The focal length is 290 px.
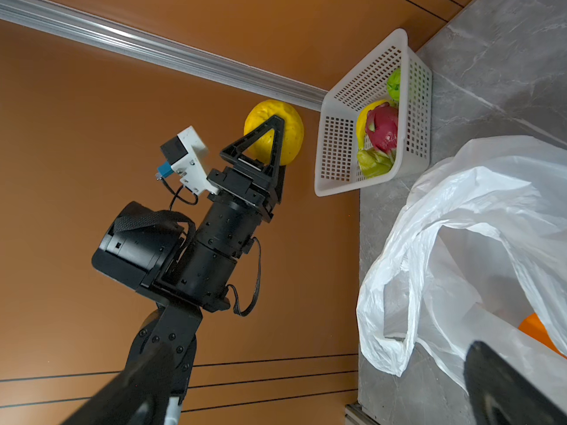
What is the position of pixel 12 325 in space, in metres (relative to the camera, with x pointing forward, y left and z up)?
(0.562, 0.443, -0.172)

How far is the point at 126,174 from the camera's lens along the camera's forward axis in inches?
25.48

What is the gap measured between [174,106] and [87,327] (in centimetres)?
44.6

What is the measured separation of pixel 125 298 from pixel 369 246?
51.4cm

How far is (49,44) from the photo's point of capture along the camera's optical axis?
636mm

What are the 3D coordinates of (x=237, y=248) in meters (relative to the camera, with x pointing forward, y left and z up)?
(0.334, 0.048, -0.035)

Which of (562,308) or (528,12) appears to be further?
(528,12)

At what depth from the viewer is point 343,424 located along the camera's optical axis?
28.01 inches

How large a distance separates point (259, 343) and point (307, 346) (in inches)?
4.47

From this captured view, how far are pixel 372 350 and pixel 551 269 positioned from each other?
230 millimetres

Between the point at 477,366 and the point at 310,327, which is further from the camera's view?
the point at 310,327

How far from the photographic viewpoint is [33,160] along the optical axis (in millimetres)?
602

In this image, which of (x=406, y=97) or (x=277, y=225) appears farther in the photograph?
(x=277, y=225)

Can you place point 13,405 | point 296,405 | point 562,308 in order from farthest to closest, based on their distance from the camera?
1. point 296,405
2. point 13,405
3. point 562,308

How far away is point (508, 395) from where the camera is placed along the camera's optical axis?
70 mm

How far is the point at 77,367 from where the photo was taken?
22.89 inches

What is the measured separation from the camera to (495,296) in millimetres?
385

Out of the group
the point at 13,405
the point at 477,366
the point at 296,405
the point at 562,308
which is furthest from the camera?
the point at 296,405

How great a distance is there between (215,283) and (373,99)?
549 mm

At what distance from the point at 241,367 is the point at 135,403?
63.4 centimetres

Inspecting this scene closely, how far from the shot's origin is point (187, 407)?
2.041 ft

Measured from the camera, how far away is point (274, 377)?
0.680 meters

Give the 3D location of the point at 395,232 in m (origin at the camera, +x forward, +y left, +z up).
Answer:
(0.325, -0.129, -0.020)
